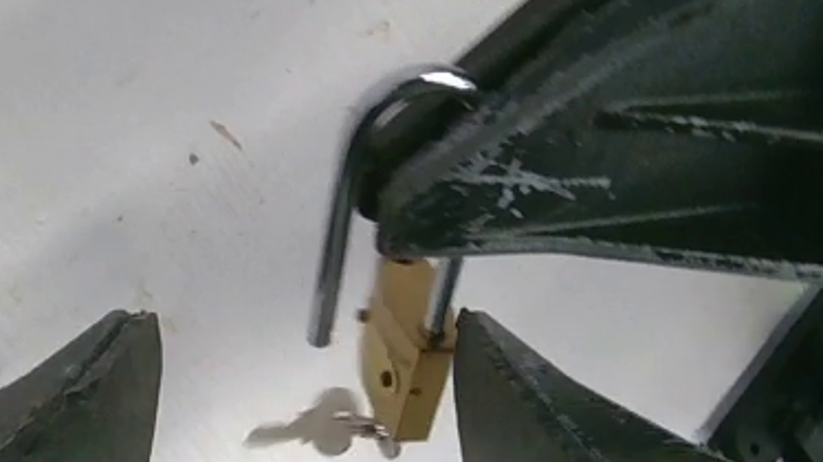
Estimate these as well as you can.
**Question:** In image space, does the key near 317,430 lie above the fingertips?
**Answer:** no

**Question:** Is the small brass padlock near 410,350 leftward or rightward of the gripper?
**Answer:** right

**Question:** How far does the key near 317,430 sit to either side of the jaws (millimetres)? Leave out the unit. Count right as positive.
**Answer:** +4

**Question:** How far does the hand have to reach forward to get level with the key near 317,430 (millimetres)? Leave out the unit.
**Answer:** 62

